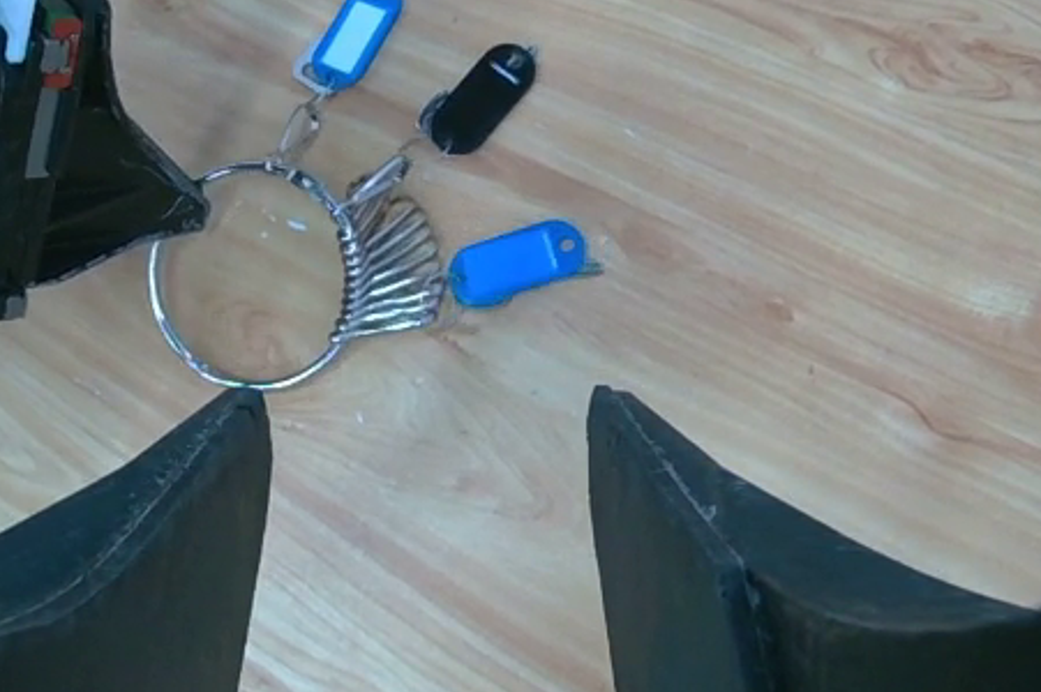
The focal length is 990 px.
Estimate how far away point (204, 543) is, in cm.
10.6
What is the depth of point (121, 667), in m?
0.08
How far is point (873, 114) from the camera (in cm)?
33.7
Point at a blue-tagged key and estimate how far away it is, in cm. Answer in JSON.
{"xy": [515, 261], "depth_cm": 34.2}
